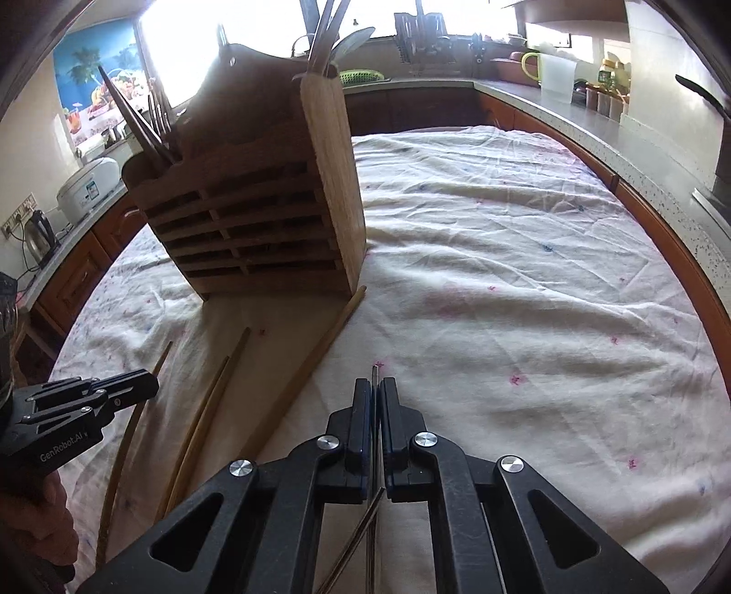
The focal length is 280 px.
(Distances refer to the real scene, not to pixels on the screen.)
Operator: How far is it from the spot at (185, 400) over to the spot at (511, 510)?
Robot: Best guess: 19.0 centimetres.
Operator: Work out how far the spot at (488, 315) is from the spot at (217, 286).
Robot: Roughly 19.9 centimetres in a straight line.
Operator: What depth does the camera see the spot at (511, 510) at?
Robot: About 4.6 centimetres.
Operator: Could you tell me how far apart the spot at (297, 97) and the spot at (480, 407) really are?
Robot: I'd say 16.7 centimetres.
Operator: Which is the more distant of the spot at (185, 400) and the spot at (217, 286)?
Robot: The spot at (217, 286) is the more distant one.
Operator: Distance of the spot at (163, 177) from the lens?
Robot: Roughly 12.1 centimetres.
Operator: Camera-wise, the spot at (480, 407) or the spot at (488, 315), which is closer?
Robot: The spot at (480, 407) is nearer the lens.
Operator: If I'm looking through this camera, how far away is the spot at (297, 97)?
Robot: I'd say 9.0 centimetres.
